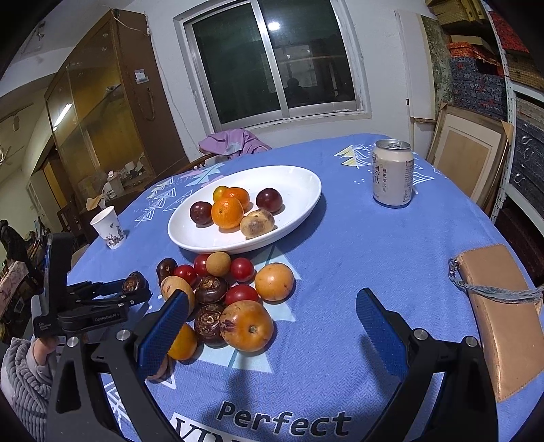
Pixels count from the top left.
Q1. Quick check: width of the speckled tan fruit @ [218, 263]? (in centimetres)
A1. 2.8 cm

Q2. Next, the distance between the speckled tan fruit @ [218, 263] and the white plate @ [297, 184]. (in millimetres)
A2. 214 mm

